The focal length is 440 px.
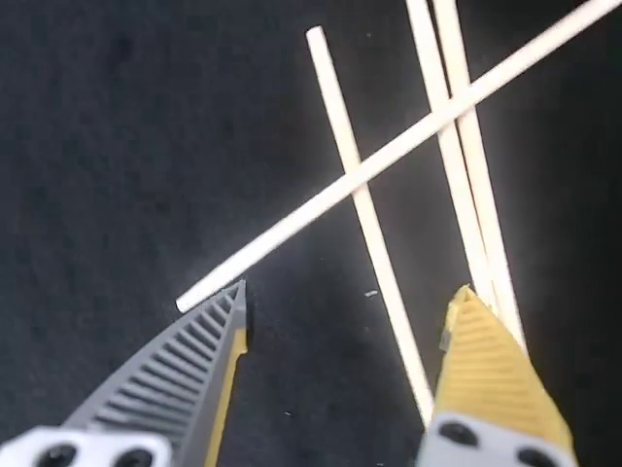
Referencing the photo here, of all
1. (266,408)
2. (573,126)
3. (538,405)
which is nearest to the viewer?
(538,405)

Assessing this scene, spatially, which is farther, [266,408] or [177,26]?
[266,408]

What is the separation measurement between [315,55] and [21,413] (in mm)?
169

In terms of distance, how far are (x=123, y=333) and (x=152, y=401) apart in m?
0.084

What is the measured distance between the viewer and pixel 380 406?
0.159 m

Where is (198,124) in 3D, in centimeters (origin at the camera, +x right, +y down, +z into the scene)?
(-3.2, -3.3, 14.2)

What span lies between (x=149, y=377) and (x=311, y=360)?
3.08 inches

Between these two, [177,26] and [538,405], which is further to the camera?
[177,26]

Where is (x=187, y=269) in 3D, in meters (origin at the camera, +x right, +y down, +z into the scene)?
(-0.039, 0.015, 0.152)

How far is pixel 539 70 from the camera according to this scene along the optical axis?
0.133 metres

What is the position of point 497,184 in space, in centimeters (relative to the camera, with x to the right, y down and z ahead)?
(6.2, -1.4, 14.0)

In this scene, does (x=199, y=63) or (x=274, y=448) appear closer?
(x=199, y=63)

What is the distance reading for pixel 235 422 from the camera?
6.42 inches

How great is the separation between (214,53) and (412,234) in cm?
8.5

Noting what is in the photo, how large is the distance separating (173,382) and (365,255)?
7.8 cm

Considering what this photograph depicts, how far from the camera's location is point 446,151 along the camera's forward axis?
13.7 centimetres

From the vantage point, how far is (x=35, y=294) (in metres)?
0.158

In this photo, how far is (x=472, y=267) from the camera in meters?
0.145

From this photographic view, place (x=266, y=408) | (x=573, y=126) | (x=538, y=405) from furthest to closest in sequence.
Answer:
(x=266, y=408), (x=573, y=126), (x=538, y=405)

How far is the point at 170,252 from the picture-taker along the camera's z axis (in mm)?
151

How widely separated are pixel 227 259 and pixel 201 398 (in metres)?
0.070

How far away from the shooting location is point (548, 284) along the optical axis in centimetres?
14.6

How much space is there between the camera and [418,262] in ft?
0.479
